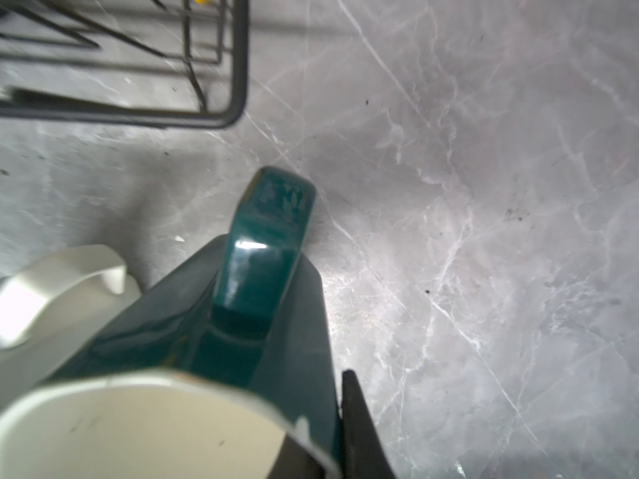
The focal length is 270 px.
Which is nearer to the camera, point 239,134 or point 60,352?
point 60,352

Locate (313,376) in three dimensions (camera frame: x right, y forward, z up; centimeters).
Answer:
(-0.1, 7.1, -3.3)

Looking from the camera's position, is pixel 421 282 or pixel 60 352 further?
pixel 421 282

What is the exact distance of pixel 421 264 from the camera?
0.210 meters

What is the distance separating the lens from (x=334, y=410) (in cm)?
7.2

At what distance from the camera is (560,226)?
0.679ft

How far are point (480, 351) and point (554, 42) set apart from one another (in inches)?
8.98

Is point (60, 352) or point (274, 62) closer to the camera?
point (60, 352)

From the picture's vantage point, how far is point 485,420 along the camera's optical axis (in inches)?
9.31

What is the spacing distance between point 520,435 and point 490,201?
0.665 ft

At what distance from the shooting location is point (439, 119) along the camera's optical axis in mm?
191

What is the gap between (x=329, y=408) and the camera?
7.4 cm

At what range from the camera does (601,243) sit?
0.689ft

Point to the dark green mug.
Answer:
(259, 266)

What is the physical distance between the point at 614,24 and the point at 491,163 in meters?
0.126

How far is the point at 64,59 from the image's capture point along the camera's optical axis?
18.1 centimetres

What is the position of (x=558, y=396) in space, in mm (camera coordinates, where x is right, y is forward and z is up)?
(211, 234, -131)

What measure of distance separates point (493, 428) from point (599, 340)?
0.380ft
